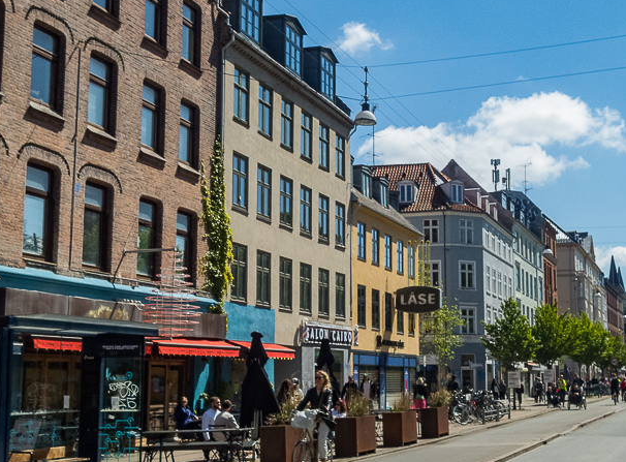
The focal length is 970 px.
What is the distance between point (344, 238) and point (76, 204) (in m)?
19.4

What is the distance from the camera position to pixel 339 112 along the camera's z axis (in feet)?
132

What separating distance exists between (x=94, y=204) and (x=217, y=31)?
909 centimetres

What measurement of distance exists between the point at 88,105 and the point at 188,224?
550cm

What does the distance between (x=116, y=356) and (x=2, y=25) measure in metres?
8.75

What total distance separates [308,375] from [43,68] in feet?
56.2

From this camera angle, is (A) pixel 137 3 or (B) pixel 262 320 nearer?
(A) pixel 137 3

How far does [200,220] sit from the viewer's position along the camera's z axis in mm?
28934

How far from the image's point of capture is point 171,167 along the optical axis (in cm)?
2765

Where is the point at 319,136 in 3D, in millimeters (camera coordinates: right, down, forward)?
(296, -3766, 38965)

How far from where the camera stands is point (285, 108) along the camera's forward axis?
35794 mm

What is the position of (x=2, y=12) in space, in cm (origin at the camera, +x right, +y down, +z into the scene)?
(-657, -464, 2135)

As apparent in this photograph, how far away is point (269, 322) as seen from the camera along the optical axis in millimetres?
32884

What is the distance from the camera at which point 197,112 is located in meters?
29.5

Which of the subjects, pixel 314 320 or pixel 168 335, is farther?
pixel 314 320

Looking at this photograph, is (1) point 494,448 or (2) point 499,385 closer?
(1) point 494,448

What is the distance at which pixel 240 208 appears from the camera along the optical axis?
31.6 m

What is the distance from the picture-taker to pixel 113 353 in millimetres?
16465

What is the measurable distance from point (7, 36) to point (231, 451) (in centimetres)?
1007

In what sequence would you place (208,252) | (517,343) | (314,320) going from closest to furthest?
(208,252), (314,320), (517,343)

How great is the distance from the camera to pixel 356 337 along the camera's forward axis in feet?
138

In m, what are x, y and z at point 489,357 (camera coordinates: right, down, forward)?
(13.16, 9.43, 71.30)

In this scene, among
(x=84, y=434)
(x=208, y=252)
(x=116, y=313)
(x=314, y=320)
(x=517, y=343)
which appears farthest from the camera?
(x=517, y=343)
